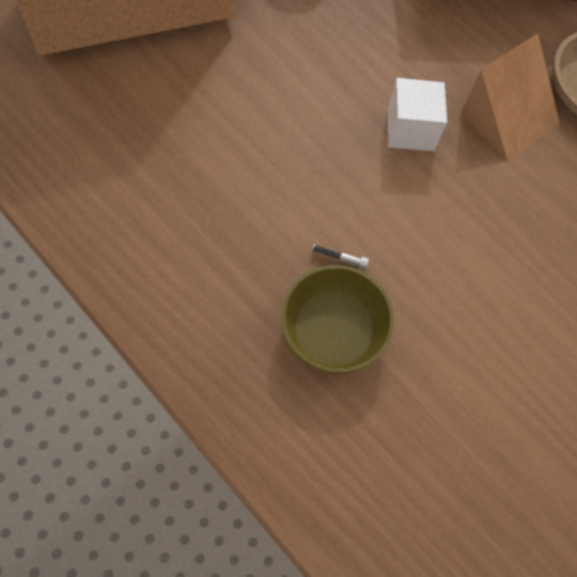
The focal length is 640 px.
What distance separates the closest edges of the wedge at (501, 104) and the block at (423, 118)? Approximately 2 cm
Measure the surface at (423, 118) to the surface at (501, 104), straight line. Approximately 6 cm
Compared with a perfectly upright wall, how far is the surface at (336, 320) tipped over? Approximately 90°
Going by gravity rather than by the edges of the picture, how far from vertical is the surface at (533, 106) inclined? Approximately 47°
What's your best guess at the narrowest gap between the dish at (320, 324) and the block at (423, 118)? Approximately 11 cm
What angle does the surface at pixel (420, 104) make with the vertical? Approximately 90°
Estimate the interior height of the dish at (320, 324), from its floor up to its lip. Approximately 2 cm
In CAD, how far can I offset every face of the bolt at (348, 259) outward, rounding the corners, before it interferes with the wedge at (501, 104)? Approximately 13 cm
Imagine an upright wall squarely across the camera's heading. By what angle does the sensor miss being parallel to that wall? Approximately 68°
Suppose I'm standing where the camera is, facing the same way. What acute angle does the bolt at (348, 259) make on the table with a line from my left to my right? Approximately 18°
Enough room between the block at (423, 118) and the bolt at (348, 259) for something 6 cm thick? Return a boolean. True
